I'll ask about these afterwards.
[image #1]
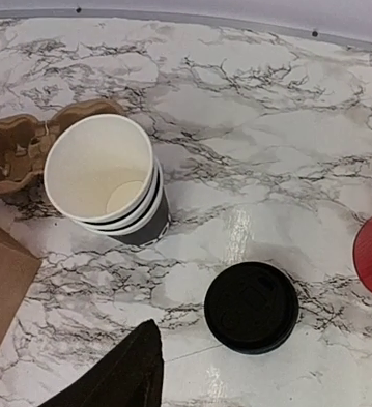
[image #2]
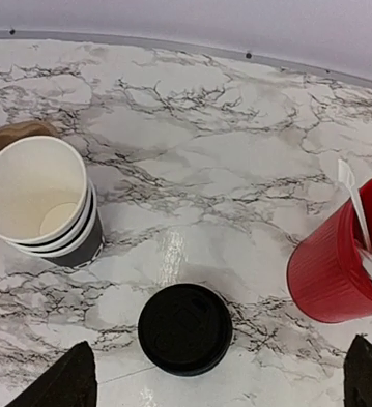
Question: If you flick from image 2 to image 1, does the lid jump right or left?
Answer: Right.

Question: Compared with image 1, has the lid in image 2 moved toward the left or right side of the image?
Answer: Left.

